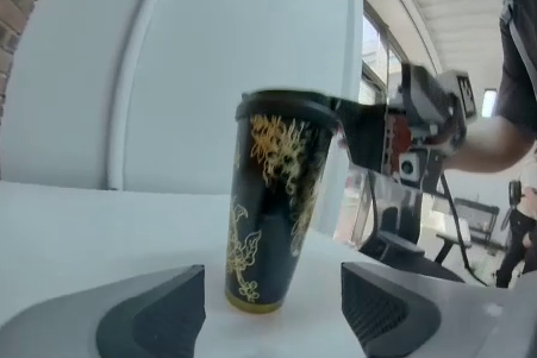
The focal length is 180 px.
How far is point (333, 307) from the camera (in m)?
0.165
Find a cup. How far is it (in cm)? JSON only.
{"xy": [287, 129], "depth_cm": 11.4}
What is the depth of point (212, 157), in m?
0.558
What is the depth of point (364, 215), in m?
1.889
